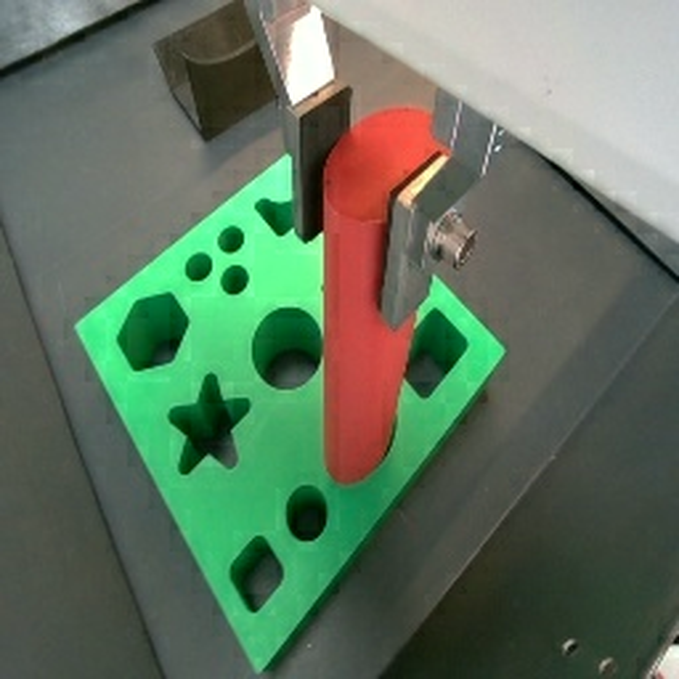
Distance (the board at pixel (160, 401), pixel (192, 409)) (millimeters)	22
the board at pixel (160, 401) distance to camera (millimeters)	288
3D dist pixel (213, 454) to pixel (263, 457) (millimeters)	69
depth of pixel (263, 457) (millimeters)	273
